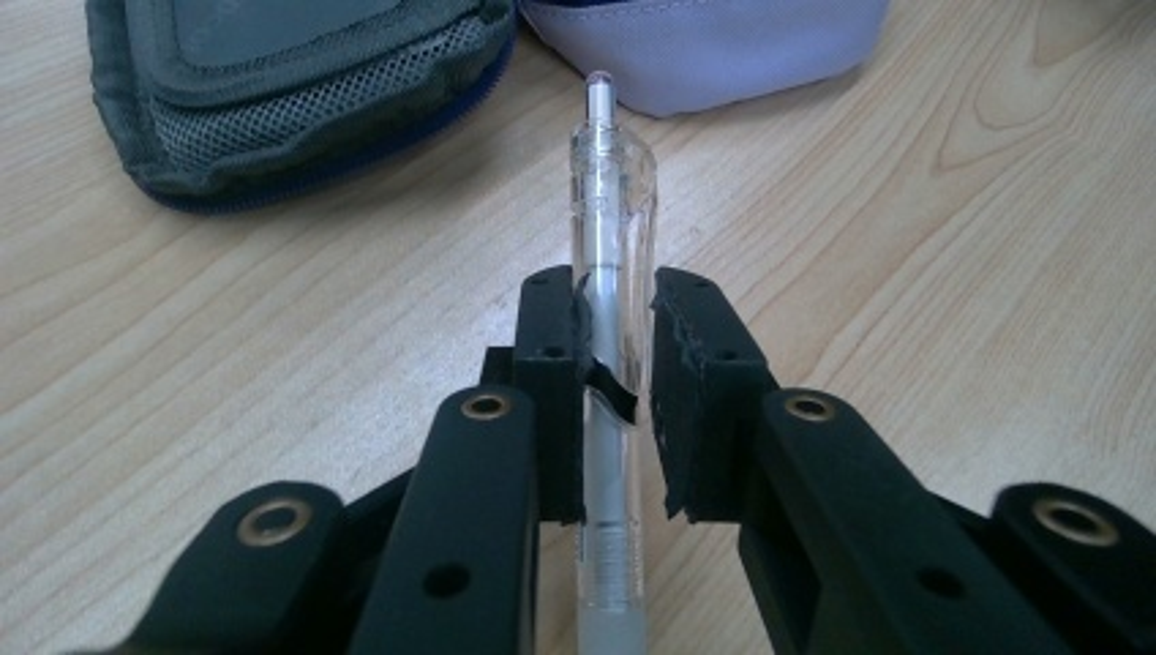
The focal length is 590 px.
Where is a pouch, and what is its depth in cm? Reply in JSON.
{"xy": [263, 94], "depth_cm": 13.4}
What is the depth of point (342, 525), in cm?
6.2
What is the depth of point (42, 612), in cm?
10.8
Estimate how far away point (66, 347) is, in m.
0.13
